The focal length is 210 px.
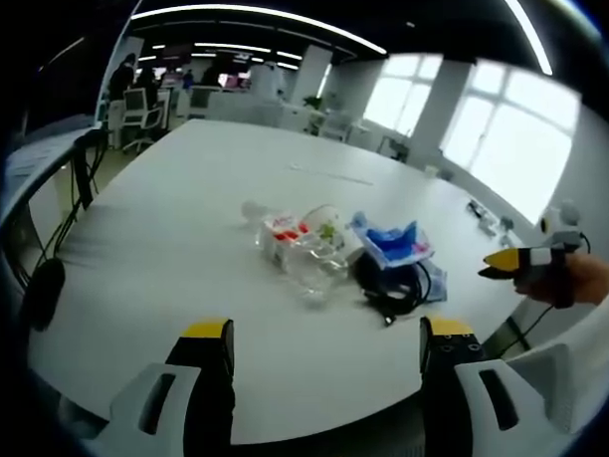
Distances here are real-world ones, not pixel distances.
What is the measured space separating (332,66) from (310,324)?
655.4 cm

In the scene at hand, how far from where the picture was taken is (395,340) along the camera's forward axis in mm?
217

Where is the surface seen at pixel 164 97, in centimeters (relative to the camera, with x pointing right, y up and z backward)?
(-225.9, 206.1, -230.5)

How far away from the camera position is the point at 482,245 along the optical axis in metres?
0.575

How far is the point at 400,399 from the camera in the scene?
0.491 ft

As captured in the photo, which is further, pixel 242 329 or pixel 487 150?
pixel 487 150

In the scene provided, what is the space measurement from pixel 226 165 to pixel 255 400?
496 millimetres

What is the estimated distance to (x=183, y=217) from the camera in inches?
11.73

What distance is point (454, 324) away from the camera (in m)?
0.081

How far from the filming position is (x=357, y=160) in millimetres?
907

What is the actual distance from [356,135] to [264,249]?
3523mm

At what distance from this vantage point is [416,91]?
9.026ft

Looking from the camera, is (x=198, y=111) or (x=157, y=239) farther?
(x=198, y=111)

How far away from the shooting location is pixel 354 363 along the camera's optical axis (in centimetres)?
18.4

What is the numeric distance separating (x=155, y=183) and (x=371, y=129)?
391.2cm

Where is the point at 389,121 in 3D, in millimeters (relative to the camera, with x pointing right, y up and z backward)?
(1611, 2078, -3485)

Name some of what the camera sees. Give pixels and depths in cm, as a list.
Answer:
- big white table (170, 235): 26.0 cm

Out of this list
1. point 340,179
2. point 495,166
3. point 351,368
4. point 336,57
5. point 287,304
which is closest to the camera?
point 351,368
